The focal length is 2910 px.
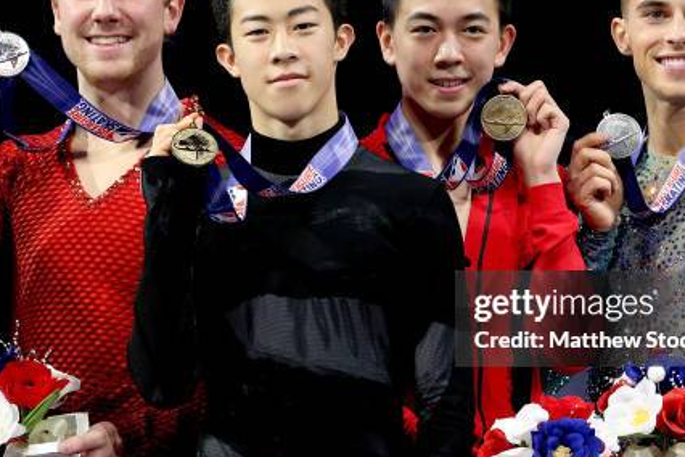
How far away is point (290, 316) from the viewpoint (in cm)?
688

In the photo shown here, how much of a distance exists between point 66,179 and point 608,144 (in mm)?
1396

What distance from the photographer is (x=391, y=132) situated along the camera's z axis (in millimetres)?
7607

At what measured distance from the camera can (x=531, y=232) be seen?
7.25 m

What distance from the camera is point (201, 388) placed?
24.4ft

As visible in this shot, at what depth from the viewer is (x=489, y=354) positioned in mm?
7308

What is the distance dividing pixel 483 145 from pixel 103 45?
101 cm

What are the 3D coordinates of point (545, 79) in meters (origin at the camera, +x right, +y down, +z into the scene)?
(0.56, -0.41, 8.02)

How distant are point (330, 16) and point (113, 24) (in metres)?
0.63

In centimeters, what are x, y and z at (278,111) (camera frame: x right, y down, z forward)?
(-15, -28, 700)

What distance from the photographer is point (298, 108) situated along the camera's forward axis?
7003 mm

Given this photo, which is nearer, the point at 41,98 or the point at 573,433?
the point at 573,433

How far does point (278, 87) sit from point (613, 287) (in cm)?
113

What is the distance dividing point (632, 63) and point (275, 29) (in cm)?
129

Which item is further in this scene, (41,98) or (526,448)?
(41,98)

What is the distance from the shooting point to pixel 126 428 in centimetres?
735

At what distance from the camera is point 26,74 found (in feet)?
24.0

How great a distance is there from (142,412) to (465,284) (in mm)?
902

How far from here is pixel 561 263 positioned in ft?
23.6

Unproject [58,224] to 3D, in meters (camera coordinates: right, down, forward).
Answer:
(-0.72, -0.01, 7.37)

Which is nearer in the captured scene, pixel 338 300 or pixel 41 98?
pixel 338 300
